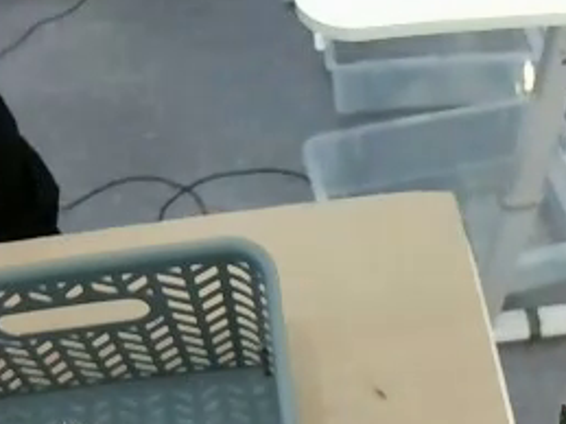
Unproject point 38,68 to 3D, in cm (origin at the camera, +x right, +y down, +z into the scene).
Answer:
(-61.9, -36.3, 192.8)

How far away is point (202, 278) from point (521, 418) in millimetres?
1131

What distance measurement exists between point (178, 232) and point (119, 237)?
4.2 cm

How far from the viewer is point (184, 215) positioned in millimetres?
1653

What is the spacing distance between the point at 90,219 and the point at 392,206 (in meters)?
1.23

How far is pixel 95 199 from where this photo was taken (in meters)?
1.70

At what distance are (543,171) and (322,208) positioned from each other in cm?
56.3

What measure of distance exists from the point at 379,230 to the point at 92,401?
8.39 inches

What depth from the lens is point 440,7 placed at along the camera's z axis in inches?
25.66

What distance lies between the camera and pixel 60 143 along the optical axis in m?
1.79

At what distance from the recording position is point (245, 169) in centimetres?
171.0

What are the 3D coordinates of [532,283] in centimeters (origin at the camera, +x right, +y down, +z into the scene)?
(46.8, 13.2, 144.6)

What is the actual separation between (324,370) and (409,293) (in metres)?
0.07

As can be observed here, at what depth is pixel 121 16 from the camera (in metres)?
2.02

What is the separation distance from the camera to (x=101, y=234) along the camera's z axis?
0.54 meters

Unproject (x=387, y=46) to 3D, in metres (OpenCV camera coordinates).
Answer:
(0.237, -0.382, 1.801)

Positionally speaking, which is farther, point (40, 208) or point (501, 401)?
point (40, 208)

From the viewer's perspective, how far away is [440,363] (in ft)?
1.52

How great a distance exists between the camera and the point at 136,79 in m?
1.89
